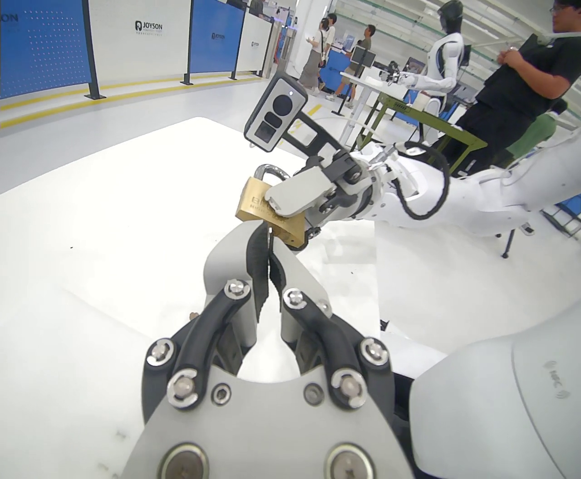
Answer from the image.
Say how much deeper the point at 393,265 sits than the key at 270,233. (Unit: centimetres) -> Around 141 centimetres, I think.
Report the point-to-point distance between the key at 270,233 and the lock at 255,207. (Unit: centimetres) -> It's about 2 centimetres.
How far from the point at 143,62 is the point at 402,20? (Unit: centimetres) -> It comes to 494 centimetres.
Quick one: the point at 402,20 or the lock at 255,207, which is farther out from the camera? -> The point at 402,20 is more distant.
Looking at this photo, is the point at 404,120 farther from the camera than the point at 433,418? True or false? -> true
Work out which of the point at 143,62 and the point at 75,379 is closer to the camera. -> The point at 75,379, by the look of it.
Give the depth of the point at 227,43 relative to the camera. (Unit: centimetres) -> About 317 centimetres from the camera.
